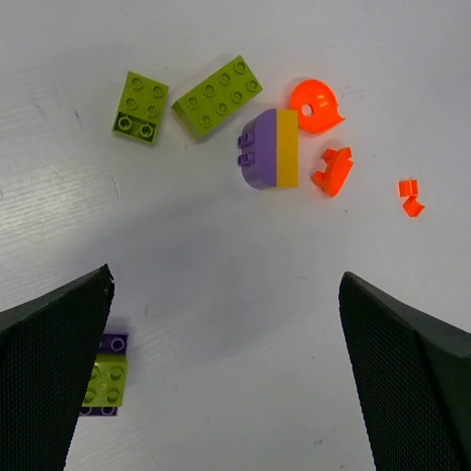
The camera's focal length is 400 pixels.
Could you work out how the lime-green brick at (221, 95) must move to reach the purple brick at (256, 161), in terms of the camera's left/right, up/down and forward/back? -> 0.027 m right / 0.046 m down / 0.021 m forward
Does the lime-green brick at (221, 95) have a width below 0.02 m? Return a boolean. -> false
